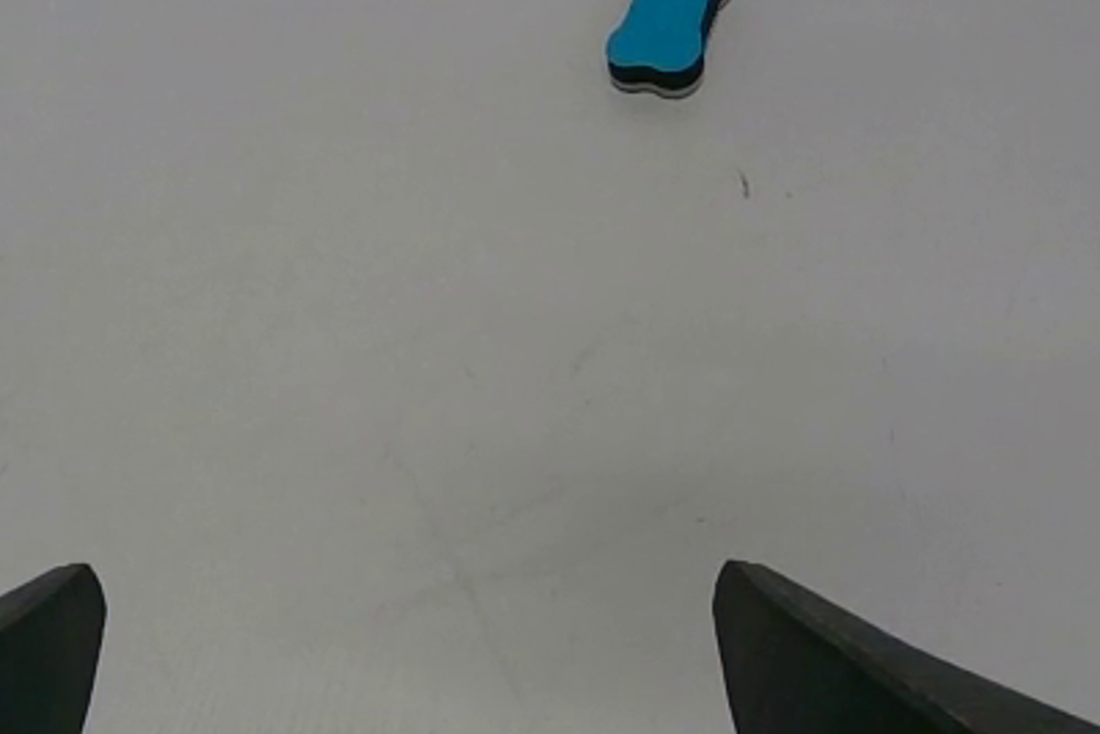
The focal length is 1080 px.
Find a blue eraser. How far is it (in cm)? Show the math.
Location: (658, 50)
Opposite edges: (631, 0), (711, 28)
Apparent span = √((711 − 631)² + (28 − 0)²) = 85 px
True span ≈ 3.7 cm
Distance = focal length × true span / apparent span = 1080 × 3.7 / 85 = 47.0 cm
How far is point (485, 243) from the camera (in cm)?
45.1
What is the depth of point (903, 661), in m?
0.106
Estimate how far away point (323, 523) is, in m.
0.420
